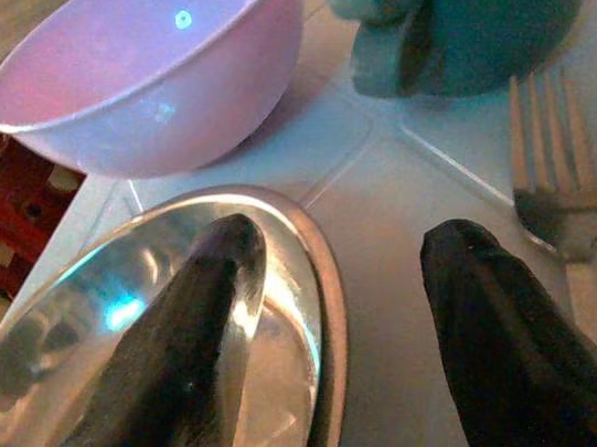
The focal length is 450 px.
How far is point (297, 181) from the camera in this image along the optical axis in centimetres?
18.1

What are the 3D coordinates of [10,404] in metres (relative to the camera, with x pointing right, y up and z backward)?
(-0.099, -0.062, -0.156)

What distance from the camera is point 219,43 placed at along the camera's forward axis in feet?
0.451

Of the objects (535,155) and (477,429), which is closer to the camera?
(477,429)

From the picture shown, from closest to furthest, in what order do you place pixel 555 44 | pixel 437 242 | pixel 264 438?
pixel 437 242, pixel 264 438, pixel 555 44

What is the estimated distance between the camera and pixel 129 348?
63 millimetres

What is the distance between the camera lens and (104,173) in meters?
0.166

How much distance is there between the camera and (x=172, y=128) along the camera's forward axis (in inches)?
5.83

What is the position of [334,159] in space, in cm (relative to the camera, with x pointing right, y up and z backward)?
(1.5, 2.6, -18.0)

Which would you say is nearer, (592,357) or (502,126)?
(592,357)

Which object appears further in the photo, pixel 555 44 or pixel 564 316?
pixel 555 44

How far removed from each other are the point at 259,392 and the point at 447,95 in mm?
114

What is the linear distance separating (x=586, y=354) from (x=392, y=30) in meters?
0.095

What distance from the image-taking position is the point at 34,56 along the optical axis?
219 mm

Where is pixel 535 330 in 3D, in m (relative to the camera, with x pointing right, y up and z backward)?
(0.033, -0.015, -0.062)

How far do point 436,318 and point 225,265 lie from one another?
0.043 m

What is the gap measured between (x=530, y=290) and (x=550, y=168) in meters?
0.081

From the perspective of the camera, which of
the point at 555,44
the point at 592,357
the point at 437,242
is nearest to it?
the point at 592,357

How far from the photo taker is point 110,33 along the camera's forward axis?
237 mm

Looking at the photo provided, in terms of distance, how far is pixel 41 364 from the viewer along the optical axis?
0.163 m

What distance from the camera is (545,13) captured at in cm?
12.9

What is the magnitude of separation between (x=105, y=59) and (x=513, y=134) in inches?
8.08

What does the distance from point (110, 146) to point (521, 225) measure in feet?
0.438
